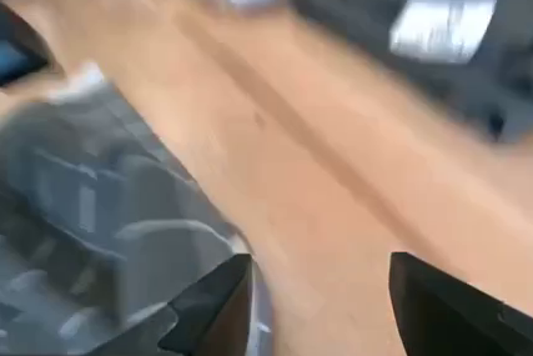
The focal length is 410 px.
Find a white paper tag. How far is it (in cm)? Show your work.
Location: (438, 31)
Edge pixels: (392, 26), (487, 26)
Apparent span = 487 − 392 = 95 px
True span ≈ 5.5 cm
Distance = focal length × true span ÷ apparent span = 410 × 5.5 ÷ 95 = 23.7 cm
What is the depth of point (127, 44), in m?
0.317
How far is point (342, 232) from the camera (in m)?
0.193
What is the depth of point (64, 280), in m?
0.185
